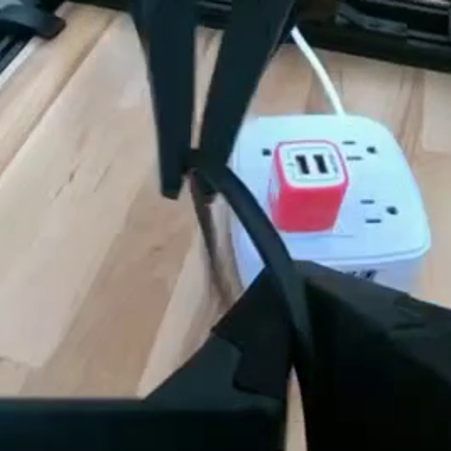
What's the actual width across the red adapter near 308,179?
Options: 7.4cm | 3.7cm | 1.8cm
Answer:
3.7cm
I'd like the distance from the camera to the white power strip near 375,244.
Options: 27.8cm | 17.3cm | 44.5cm
Answer:
27.8cm
